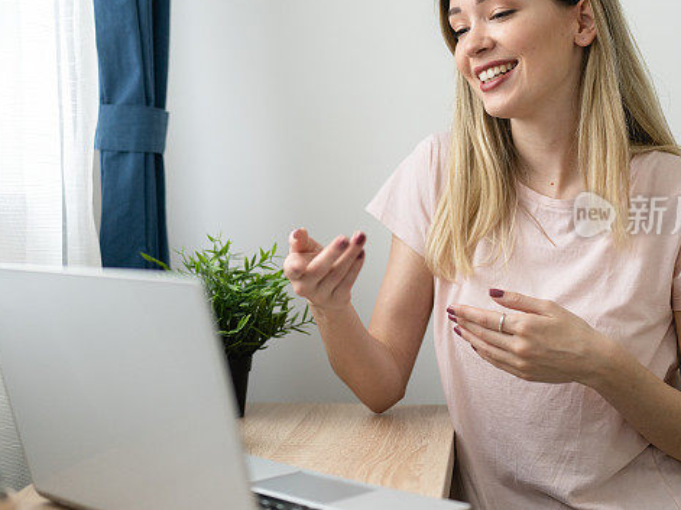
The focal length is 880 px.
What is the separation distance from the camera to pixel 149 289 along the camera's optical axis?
25.2 inches

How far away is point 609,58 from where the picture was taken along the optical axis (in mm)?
1264

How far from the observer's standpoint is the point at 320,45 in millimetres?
1677

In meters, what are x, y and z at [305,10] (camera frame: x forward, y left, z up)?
(1.67, 0.07, 0.47)

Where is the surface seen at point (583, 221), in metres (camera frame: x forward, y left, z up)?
(1.24, -0.34, 0.05)

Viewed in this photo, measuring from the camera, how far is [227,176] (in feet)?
5.61

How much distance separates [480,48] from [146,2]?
1.83 feet

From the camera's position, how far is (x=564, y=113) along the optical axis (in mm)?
1301

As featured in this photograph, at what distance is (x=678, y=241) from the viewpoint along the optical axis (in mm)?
1202

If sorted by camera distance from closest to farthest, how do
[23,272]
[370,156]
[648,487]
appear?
[23,272], [648,487], [370,156]

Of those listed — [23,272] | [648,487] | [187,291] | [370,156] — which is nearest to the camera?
[187,291]

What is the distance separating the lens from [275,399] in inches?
68.5

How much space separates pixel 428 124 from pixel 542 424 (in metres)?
0.68

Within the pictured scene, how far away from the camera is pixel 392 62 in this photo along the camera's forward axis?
1.67 metres

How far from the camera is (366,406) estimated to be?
1.38m

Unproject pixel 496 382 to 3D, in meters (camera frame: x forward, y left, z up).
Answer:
(1.22, -0.21, -0.17)

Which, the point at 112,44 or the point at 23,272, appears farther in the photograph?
the point at 112,44

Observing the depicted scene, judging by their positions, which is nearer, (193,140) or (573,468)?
(573,468)

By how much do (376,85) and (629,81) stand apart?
0.52 metres

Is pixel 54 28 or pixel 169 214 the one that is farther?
pixel 169 214

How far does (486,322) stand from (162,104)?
2.40ft

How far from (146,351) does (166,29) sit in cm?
95

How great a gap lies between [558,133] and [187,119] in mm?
749
